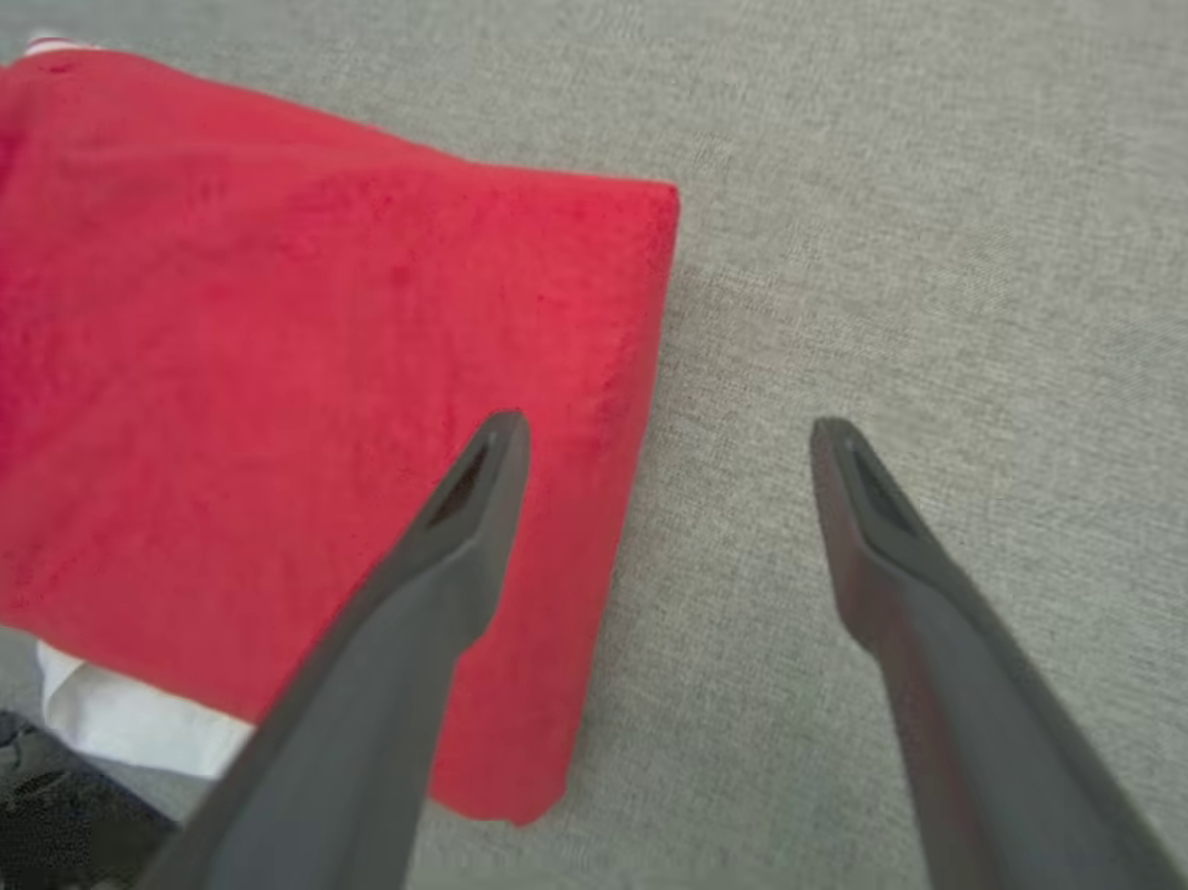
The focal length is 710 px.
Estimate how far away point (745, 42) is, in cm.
20.7
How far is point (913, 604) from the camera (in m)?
0.076
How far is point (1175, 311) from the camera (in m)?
0.165
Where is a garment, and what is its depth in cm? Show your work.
Location: (226, 401)
Opposite edges: (133, 676), (273, 97)
Span in the image = √((273 − 133)² + (676 − 97)²) = 596 px
Real span ≈ 14.1 cm
Distance = focal length × real span / span in the image = 710 × 14.1 / 596 = 16.8 cm
